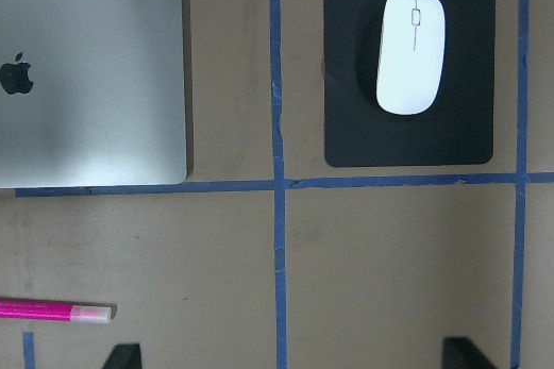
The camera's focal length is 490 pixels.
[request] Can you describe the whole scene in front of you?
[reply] I see a brown surface divided into sections by strips of blue tape. A silver laptop with a dark apple logo is at the top left, and a white mouse rests on a black pad at the top right. A bright pink pen or marker with a pale end lies at the lower left, and two dark tips show at the bottom edge.
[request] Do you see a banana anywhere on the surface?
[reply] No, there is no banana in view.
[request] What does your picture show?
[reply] It shows a closed silver laptop, a white mouse on a black pad and a pink pen or marker on a brown surface marked with blue tape.
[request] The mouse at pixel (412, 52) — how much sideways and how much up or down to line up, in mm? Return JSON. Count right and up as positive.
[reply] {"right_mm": 132, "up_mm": 134}
